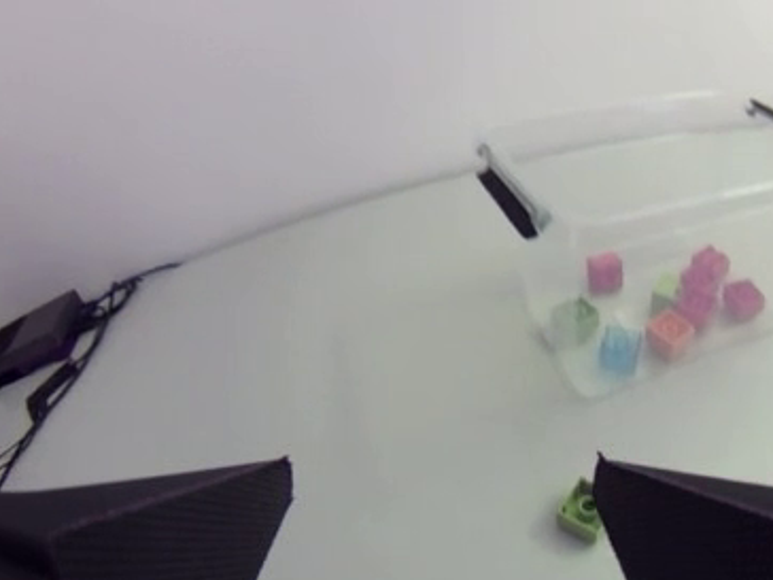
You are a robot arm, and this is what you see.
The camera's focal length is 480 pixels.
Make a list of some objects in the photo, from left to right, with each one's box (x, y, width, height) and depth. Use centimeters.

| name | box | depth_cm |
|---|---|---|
| green block | [552, 297, 49, 51] | 33.3 |
| green block | [556, 478, 47, 66] | 29.2 |
| pink block | [586, 251, 36, 44] | 27.8 |
| blue block | [599, 325, 42, 51] | 34.9 |
| orange block | [646, 310, 48, 51] | 34.1 |
| green block | [650, 274, 30, 43] | 30.5 |
| pink block | [675, 291, 43, 40] | 32.1 |
| pink block | [682, 246, 49, 47] | 29.1 |
| pink block | [722, 280, 43, 41] | 32.8 |

